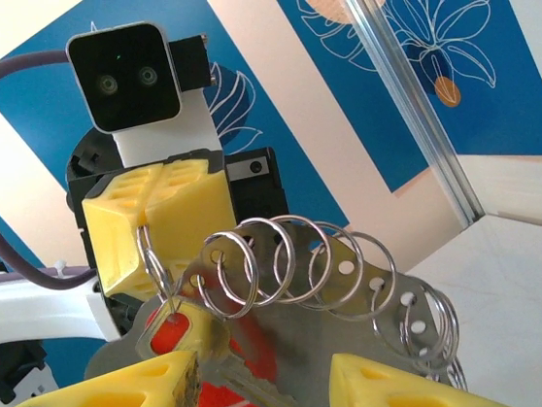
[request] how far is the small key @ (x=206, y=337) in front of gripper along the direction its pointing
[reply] That'd be 1.1 centimeters.
